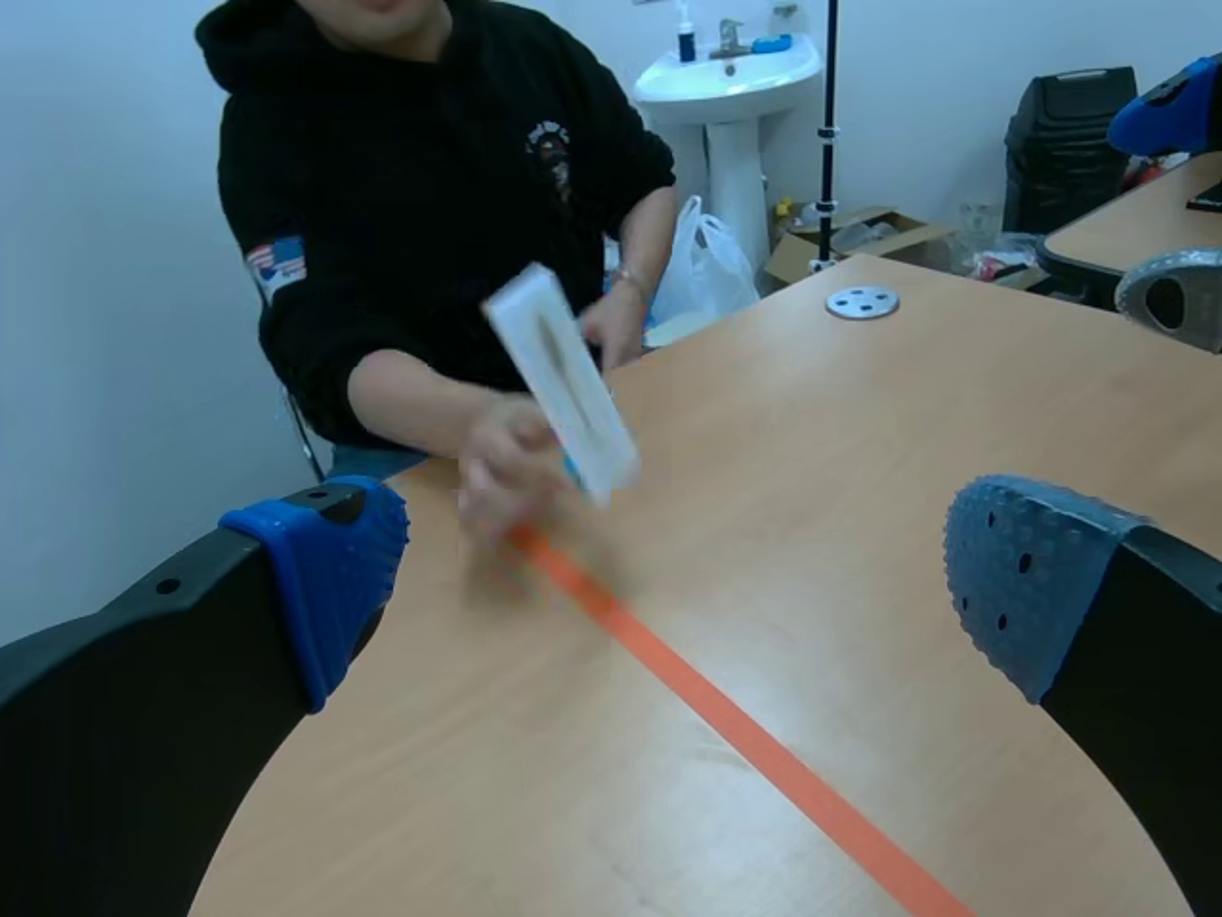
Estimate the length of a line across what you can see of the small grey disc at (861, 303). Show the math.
Actual span ≈ 7.4 cm
Opposite edges: (827, 303), (898, 303)
Span in pixels = 898 − 827 = 71 px
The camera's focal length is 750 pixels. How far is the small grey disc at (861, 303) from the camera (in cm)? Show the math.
Depth = focal length × actual span ÷ span in pixels = 750 × 7.4 ÷ 71 = 78.2 cm
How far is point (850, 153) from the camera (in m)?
2.40
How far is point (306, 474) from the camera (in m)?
1.15
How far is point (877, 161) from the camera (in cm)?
239.9
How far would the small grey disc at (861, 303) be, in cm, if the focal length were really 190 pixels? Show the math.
Depth = focal length × actual span ÷ span in pixels = 190 × 7.4 ÷ 71 = 19.8 cm
